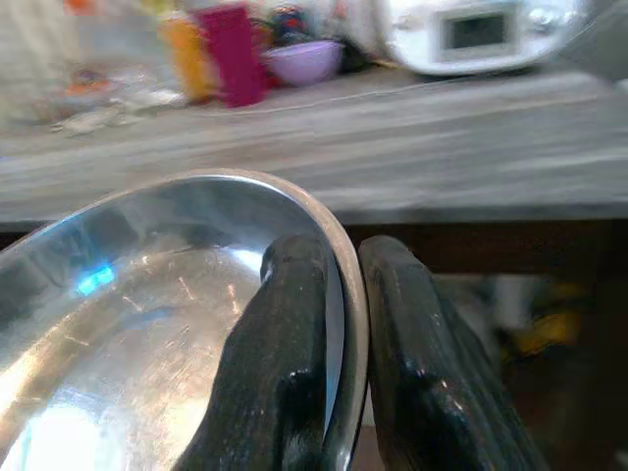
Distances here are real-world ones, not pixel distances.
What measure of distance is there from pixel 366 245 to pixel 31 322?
6.21 inches

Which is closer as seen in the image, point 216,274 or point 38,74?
point 216,274

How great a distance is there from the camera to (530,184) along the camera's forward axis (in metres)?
0.305

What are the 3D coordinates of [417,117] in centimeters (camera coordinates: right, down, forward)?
(12.8, -14.1, 50.1)

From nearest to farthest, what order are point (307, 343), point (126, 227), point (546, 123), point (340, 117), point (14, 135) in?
point (307, 343) < point (126, 227) < point (546, 123) < point (340, 117) < point (14, 135)

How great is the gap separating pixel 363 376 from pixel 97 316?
0.466 ft

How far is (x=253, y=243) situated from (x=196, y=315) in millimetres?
36

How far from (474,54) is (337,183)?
1.302 ft

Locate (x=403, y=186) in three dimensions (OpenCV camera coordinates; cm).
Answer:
(7.4, -3.6, 33.4)

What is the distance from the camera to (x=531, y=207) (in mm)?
300

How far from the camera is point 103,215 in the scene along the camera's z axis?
0.178 meters

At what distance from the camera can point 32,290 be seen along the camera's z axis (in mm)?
172

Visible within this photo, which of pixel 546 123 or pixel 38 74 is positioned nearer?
pixel 546 123

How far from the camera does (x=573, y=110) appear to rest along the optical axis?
17.21 inches

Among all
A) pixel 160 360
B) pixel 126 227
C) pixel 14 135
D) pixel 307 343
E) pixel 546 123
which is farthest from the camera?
pixel 14 135

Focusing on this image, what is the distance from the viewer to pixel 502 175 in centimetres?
32.6

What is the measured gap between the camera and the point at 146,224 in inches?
7.01

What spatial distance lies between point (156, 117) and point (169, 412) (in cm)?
75.2

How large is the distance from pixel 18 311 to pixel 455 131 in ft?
1.339

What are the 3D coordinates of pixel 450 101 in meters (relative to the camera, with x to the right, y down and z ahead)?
(0.184, -0.174, 0.540)

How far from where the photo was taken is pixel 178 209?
0.567ft

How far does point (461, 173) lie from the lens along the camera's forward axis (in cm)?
34.1

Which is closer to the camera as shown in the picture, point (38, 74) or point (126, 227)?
point (126, 227)
